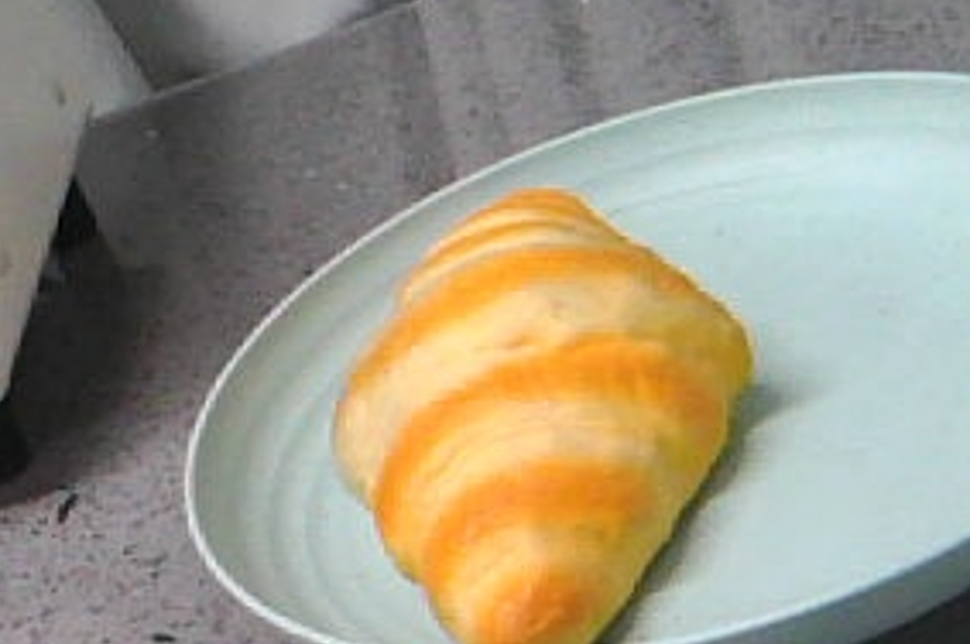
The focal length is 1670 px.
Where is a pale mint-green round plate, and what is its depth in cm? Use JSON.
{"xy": [961, 262], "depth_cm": 34.9}
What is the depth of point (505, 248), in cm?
32.4
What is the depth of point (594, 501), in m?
0.289
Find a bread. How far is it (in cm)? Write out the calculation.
Location: (543, 395)
Edge pixels: (421, 585), (640, 249)
Apparent size = √((640 − 421)² + (585 − 249)²) = 401 px
Actual size ≈ 7.5 cm
Depth = focal length × actual size ÷ apparent size = 1670 × 7.5 ÷ 401 = 31.2 cm
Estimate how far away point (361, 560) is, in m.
0.339
